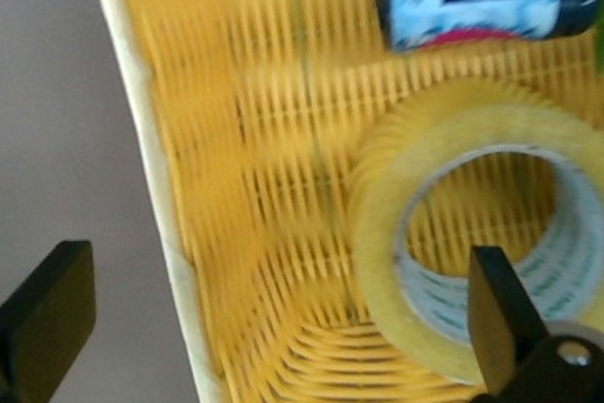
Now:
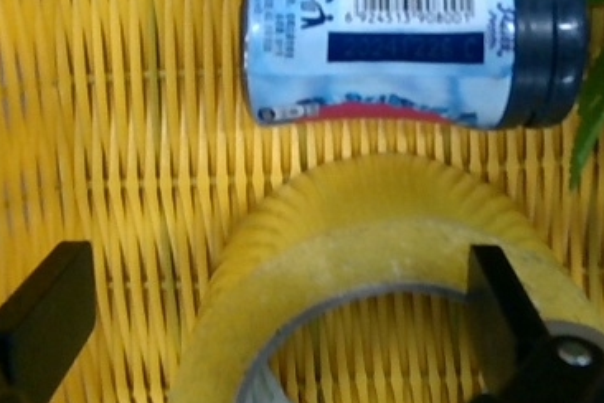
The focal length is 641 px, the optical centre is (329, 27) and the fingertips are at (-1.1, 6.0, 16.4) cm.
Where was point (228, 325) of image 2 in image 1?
[386, 192]
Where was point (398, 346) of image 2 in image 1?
[484, 203]
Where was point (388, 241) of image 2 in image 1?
[477, 123]
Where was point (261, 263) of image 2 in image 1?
[400, 150]
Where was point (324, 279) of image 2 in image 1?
[442, 153]
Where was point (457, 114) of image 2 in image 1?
[522, 31]
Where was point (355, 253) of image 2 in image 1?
[458, 133]
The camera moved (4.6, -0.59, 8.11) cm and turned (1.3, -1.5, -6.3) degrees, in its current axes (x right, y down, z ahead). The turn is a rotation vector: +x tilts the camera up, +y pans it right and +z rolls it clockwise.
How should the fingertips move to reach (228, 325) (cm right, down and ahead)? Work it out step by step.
Same point in image 1: (386, 192)
Lens distortion: small
With the camera's turn undone = (386, 192) rotated by (-1.3, 1.5, 6.3) degrees = (384, 214)
Parallax in x = 384 - 228 = 156 px
Pixels from centre = 384 - 329 = 55 px
Depth = (focal length × move right - pixels from centre × move ahead) / parallax = (641 × 4.6 - 55 × 8.11) / 156 = (2948.6 - 446.05) / 156 = 2502.55 / 156 = 16.0 cm
Right of the camera = (x - centre x) × depth / focal length = (228 - 329) × 16.0 / 641 = -2.5 cm
Down from the camera = (y - centre y) × depth / focal length = (325 - 27) × 16.0 / 641 = 7.4 cm
From the fingertips = (right, down, depth) - fingertips = (-2.5, 7.4, 16.0) - (-1.1, 6.0, 16.4) = (-1.4, 1.4, -0.4) cm
Between the fingers? maybe
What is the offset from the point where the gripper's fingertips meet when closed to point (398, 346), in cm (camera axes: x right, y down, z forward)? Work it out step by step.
Same point in image 1: (484, 203)
Lens distortion: small
With the camera's turn undone = (484, 203) rotated by (-1.3, 1.5, 6.3) degrees = (482, 237)
Parallax in y = 237 - 346 = -109 px
Pixels from centre = 237 - 27 = 210 px
Depth = (focal length × move down - pixels from centre × move ahead) / parallax = (641 × (-0.59) - 210 × 8.11) / (-109) = (-378.19 - 1703.1) / (-109) = -2081.29 / (-109) = 19.1 cm
Right of the camera = (x - centre x) × depth / focal length = (398 - 329) × 19.1 / 641 = 2.1 cm
Down from the camera = (y - centre y) × depth / focal length = (346 - 27) × 19.1 / 641 = 9.5 cm
From the fingertips = (right, down, depth) - fingertips = (2.1, 9.5, 19.1) - (-1.1, 6.0, 16.4) = (3.2, 3.5, 2.7) cm
Between the fingers? no
